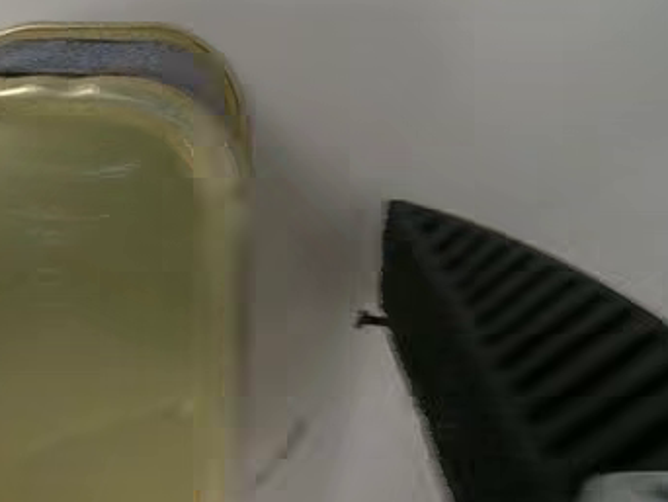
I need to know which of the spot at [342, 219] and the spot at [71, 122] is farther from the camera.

the spot at [342, 219]

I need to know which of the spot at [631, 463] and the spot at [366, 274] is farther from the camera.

the spot at [366, 274]

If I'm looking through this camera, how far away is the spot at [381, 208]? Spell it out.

one hundred fifty millimetres

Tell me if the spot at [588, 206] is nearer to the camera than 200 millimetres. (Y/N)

Y

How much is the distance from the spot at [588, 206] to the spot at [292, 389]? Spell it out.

sixty-nine millimetres

